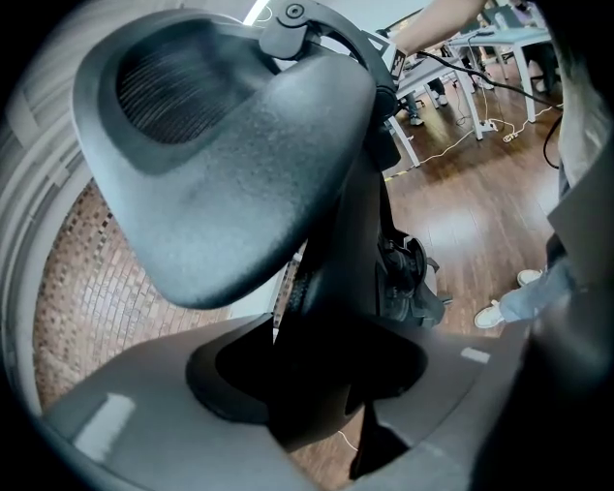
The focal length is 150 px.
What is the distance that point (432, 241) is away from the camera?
0.829 m

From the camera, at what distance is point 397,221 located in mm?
1123

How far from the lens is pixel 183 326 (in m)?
0.761

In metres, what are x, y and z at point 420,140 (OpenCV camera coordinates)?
(1.319, -1.206, 1.200)

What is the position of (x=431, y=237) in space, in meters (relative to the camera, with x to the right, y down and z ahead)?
(0.877, -0.051, 0.844)

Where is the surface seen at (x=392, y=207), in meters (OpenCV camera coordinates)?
(0.797, -0.350, 1.217)

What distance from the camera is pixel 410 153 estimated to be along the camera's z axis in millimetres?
1052

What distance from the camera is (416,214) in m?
0.997

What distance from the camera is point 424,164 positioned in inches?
42.61

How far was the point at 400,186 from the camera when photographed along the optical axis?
1.236m

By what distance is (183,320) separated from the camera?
0.773m

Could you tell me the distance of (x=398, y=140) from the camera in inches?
59.30
